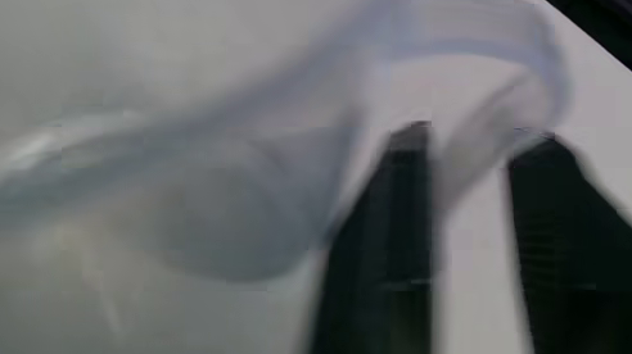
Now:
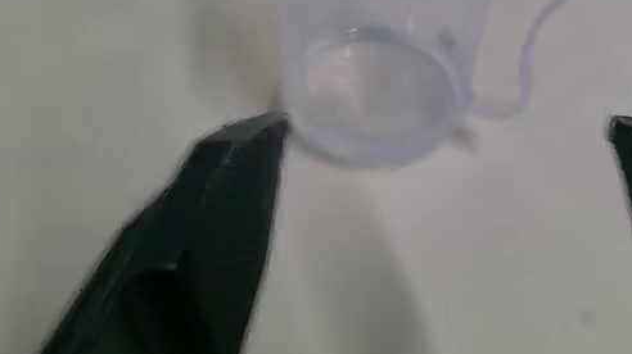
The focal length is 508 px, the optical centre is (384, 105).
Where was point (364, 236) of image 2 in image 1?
out of view
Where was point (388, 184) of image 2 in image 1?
out of view
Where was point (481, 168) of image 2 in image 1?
out of view
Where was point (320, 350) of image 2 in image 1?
out of view
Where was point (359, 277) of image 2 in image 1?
out of view
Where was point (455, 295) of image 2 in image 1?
out of view
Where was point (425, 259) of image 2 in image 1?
out of view
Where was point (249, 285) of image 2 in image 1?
on the gripper
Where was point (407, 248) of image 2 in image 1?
out of view
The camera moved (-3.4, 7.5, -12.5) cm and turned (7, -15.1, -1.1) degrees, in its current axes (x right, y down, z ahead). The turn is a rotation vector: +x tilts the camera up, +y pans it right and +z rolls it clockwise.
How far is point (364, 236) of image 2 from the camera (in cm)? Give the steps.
Match in image 1: out of view, so can't triangulate
Depth: about 18.3 cm
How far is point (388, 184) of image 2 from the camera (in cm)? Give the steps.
Match in image 1: out of view, so can't triangulate
Depth: about 20.2 cm
